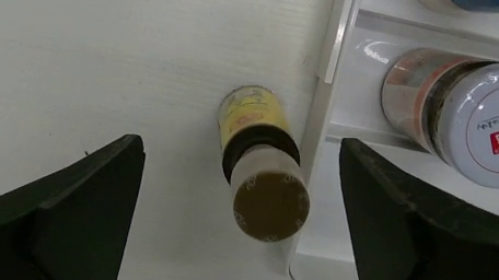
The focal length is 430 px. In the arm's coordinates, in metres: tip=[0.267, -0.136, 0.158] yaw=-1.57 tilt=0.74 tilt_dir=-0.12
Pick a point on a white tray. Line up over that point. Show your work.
White tray: at (378, 22)
Going straight down, the gripper lands at: (226, 92)
Offset right in the picture ≈ 0.101 m
Offset up in the picture ≈ 0.046 m
Picture right, in the arm's axes = (cos(yaw), sin(yaw)) = (cos(-1.57), sin(-1.57)) = (0.001, -1.000)
Picture up, in the arm's axes = (-sin(yaw), cos(yaw)) = (1.000, 0.001)
Move = offset right · picture right + offset up · picture up = 0.101 · (0.001, -1.000) + 0.046 · (1.000, 0.001) = (0.046, -0.101) m
Target = tip + move = (0.267, -0.136) + (0.046, -0.101) = (0.313, -0.237) m
Length of the move = √(0.046² + (-0.101)²) = 0.111 m
Lined up already (within 0.02 m)? 0.111 ≥ 0.02, so no
